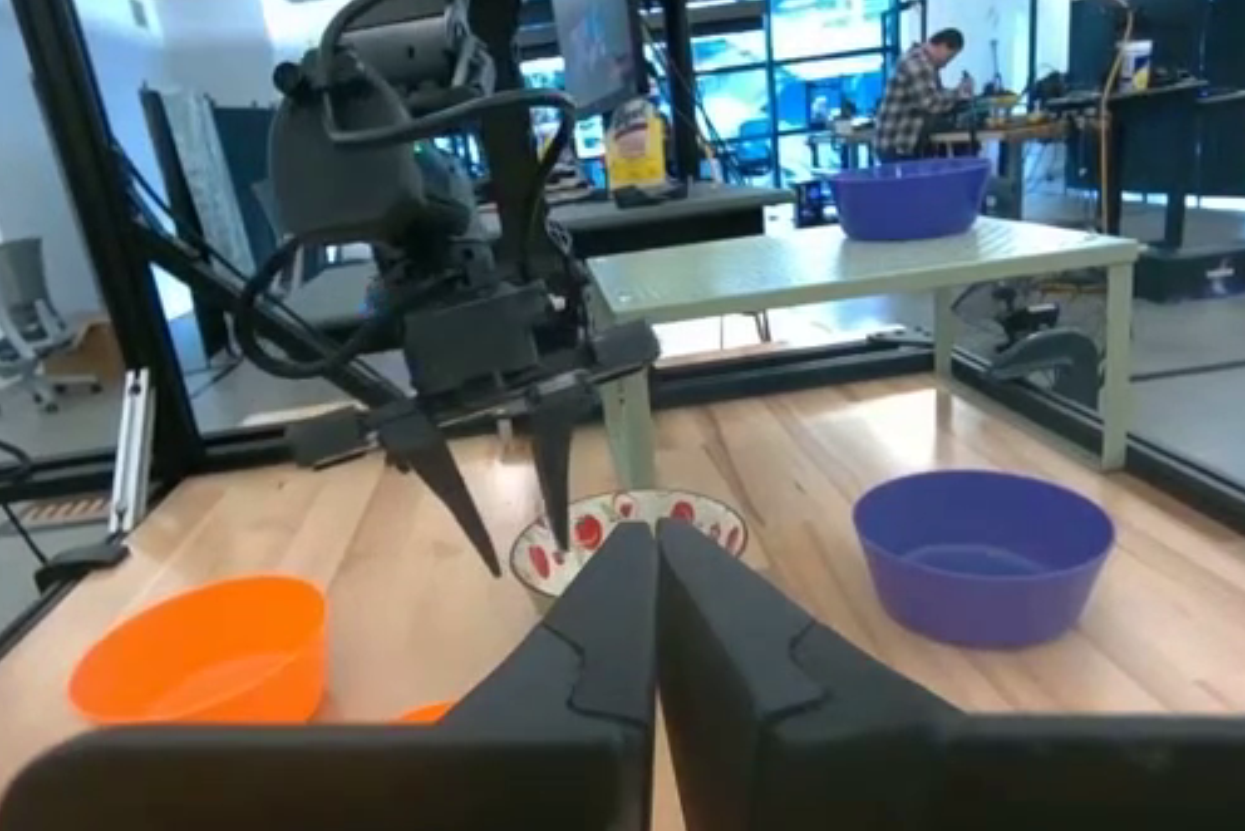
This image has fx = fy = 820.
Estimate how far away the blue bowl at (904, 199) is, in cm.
56.5
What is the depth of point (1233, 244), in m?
3.744
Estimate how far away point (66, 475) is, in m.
0.756
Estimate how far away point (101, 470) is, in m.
0.755
